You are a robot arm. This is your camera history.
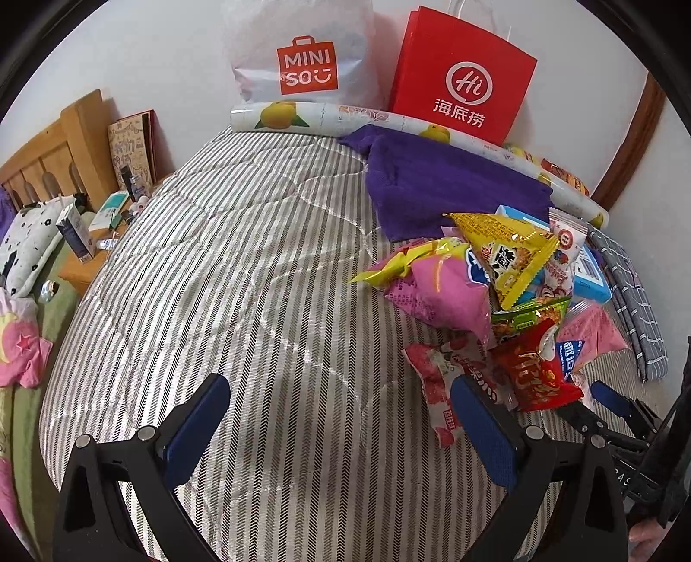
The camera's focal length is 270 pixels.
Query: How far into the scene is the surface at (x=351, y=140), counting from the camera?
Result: 13.4 inches
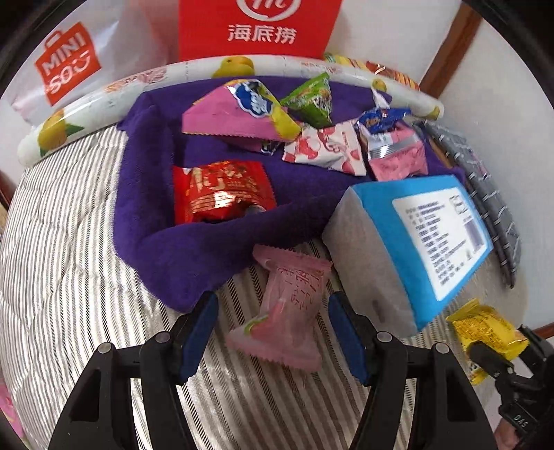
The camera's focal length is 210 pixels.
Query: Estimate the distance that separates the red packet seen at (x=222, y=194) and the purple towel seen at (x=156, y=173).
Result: 2.1 inches
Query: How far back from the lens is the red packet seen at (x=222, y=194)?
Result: 5.0 inches
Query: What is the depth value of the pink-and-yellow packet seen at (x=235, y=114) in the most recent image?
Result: 5.0 inches
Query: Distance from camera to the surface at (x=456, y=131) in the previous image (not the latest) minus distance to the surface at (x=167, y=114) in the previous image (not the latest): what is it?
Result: -3.3 inches
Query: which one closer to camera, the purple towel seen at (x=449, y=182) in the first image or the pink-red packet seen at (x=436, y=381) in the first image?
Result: The pink-red packet
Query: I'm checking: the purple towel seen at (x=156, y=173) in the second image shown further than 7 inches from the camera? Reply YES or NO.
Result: NO
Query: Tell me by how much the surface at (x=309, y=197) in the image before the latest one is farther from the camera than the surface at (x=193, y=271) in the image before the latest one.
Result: 3.0 inches
